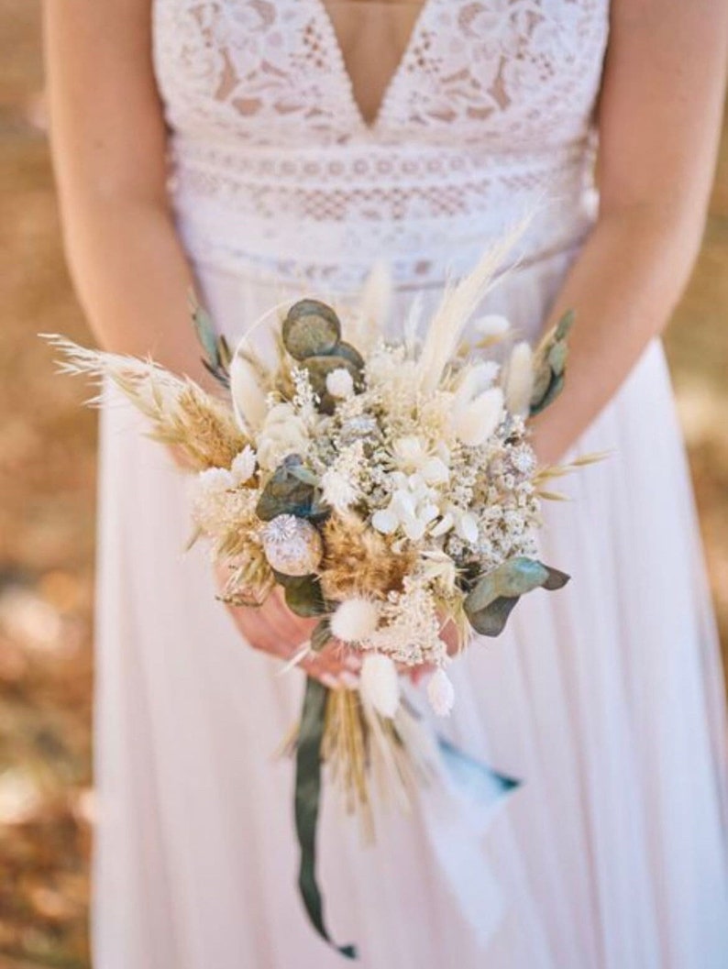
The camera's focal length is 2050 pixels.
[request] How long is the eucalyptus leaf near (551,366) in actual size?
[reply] 6.2cm
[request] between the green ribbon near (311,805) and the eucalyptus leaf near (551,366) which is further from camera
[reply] the green ribbon
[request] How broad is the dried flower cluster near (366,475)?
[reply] 28.6cm
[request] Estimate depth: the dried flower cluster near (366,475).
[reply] 104.1cm
